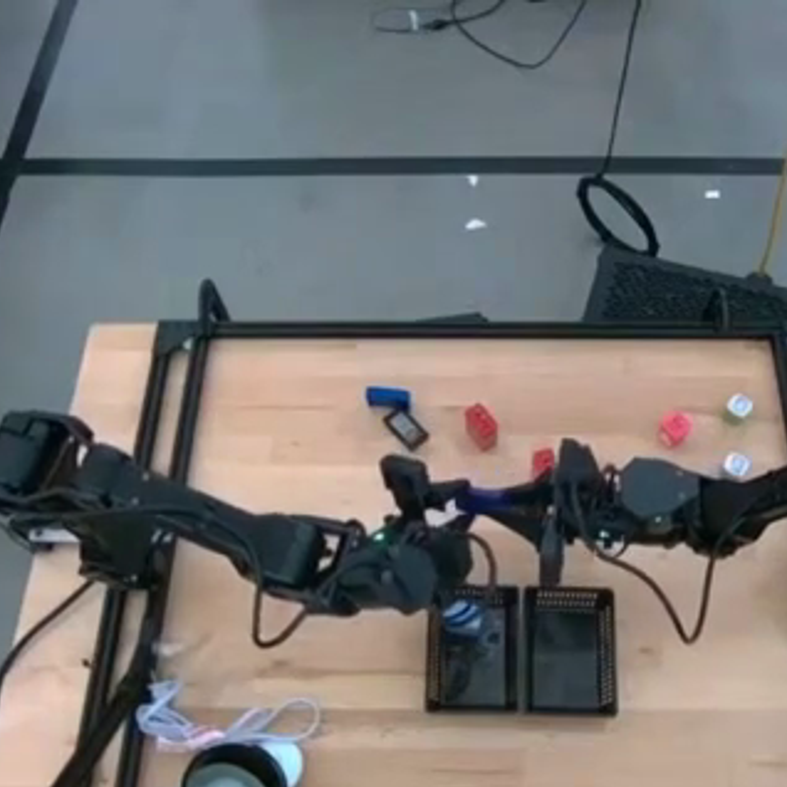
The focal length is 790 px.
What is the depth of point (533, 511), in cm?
82.1
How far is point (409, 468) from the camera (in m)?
0.79
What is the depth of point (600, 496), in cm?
77.6
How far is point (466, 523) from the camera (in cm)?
89.6
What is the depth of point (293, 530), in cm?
73.8
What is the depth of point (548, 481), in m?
0.86
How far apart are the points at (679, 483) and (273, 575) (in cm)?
39.0
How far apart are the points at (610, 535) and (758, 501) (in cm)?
15.3
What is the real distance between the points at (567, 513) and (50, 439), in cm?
49.1
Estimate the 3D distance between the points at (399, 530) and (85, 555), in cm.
36.9
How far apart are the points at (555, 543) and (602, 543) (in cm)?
8.7
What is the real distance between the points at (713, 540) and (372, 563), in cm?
35.2
